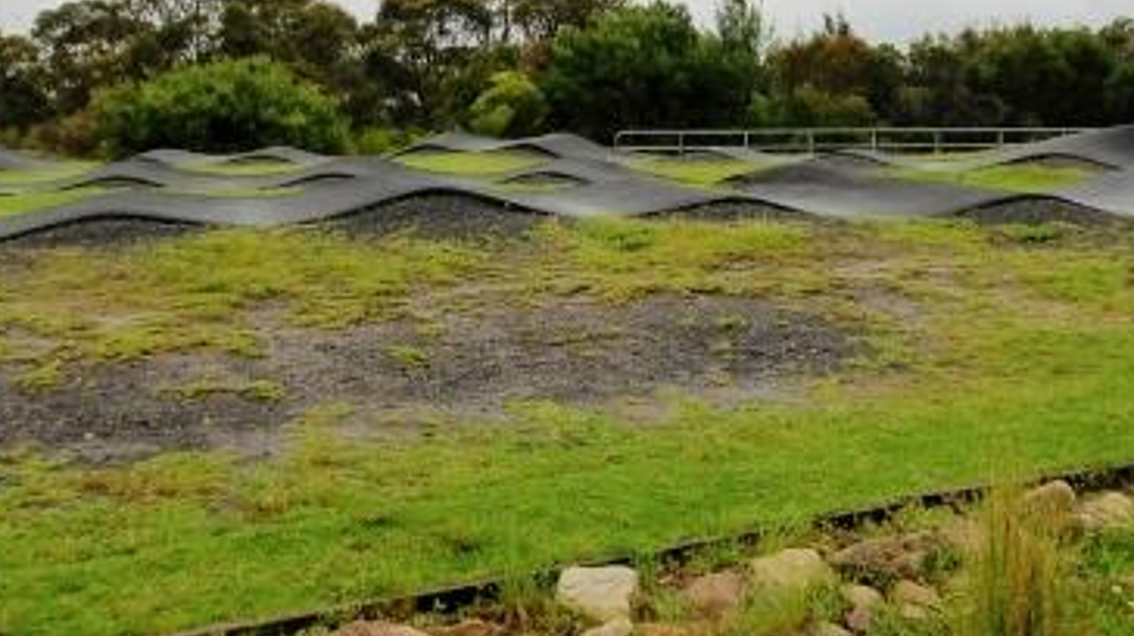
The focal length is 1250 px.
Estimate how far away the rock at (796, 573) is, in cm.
275.0
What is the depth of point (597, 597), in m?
2.679
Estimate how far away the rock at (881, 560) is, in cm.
288.3
